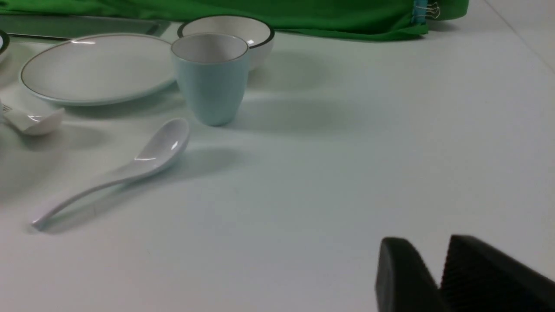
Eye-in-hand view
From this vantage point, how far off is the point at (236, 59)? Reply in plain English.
The point at (236, 59) is at a depth of 34.5 centimetres.
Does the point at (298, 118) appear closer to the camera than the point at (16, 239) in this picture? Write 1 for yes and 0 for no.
0
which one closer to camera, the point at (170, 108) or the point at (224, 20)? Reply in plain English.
Of the point at (170, 108) and the point at (224, 20), nearest the camera position is the point at (170, 108).
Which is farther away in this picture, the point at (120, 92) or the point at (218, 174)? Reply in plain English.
Between the point at (120, 92) and the point at (218, 174), the more distant from the lens is the point at (120, 92).
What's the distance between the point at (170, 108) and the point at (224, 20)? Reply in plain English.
The estimated distance from the point at (224, 20) to the point at (170, 108) is 15.1 centimetres.
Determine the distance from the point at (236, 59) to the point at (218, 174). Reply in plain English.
The Euclidean distance from the point at (236, 59) to the point at (218, 174) measures 10.2 centimetres.
